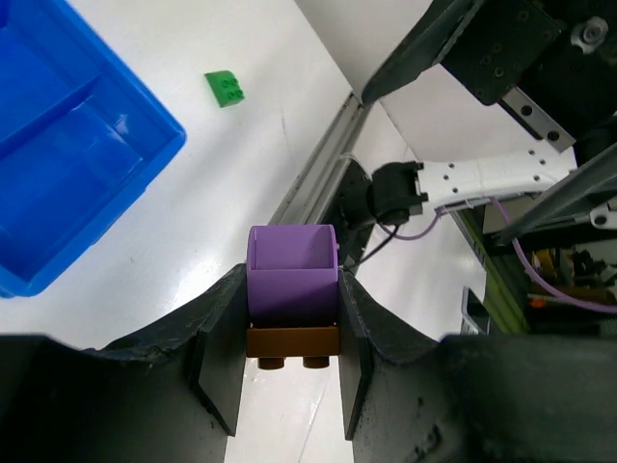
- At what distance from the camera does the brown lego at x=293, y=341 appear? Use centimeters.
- About 12.8 centimetres.
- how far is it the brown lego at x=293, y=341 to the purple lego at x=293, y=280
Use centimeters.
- About 2.1 centimetres.
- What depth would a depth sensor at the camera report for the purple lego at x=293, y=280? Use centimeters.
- About 13.2 centimetres.
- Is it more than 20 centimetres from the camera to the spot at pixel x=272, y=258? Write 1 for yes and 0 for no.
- 0
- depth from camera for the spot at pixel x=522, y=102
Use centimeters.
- About 20.8 centimetres.
